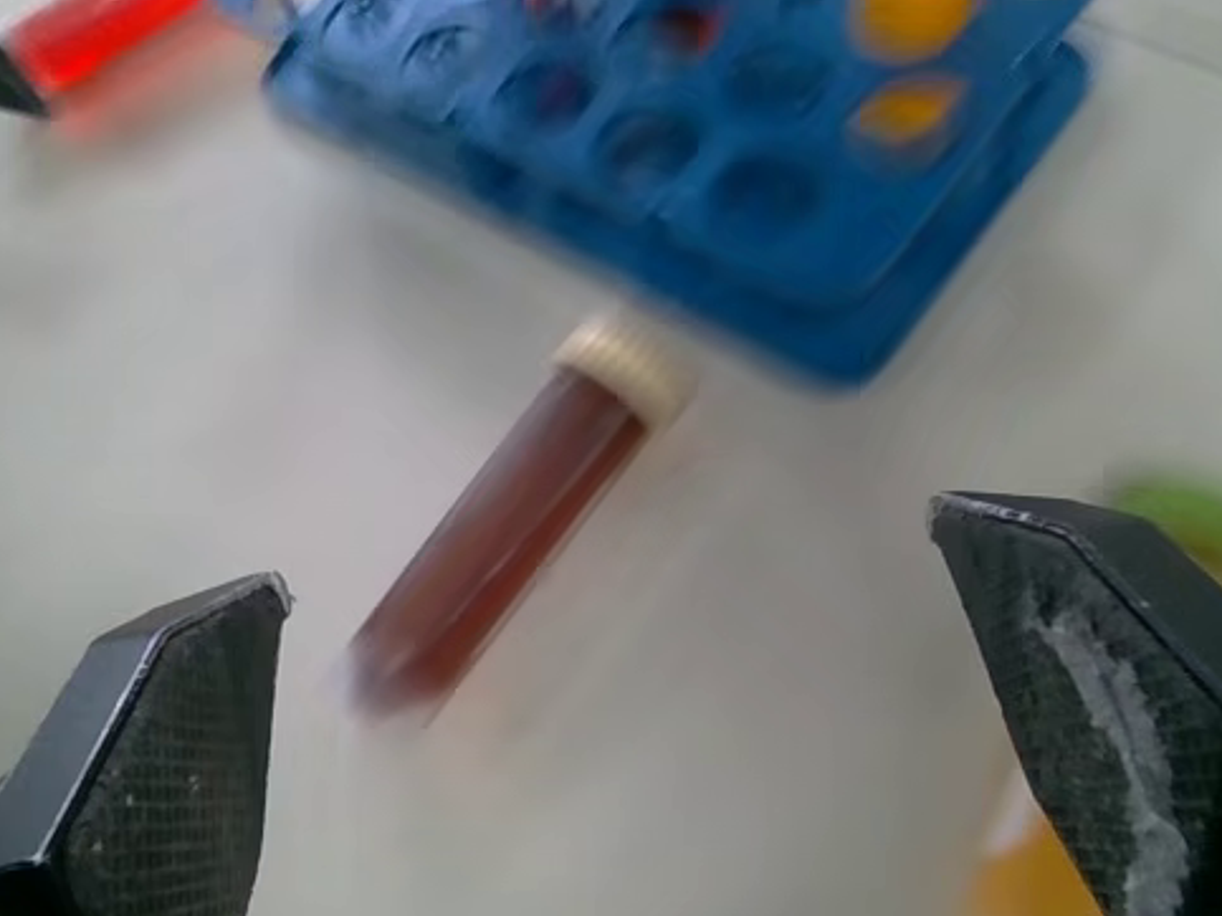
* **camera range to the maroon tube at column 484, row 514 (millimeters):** 239
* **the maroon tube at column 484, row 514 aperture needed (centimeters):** 2.7
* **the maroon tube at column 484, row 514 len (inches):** 4.9
